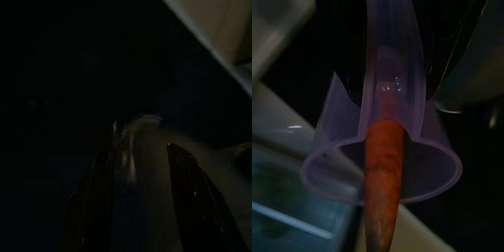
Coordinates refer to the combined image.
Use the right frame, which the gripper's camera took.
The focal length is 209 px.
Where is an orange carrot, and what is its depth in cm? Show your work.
Position in the image: (381, 178)
Edge pixels: (364, 185), (400, 187)
Apparent size = √((400 - 364)² + (187 - 185)²) = 36 px
Physical size ≈ 1.7 cm
Distance from the camera = focal length · physical size / apparent size = 209 · 1.7 / 36 = 9.9 cm
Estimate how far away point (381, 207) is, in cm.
9.1
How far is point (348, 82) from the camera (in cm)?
7.6
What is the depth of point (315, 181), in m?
0.133
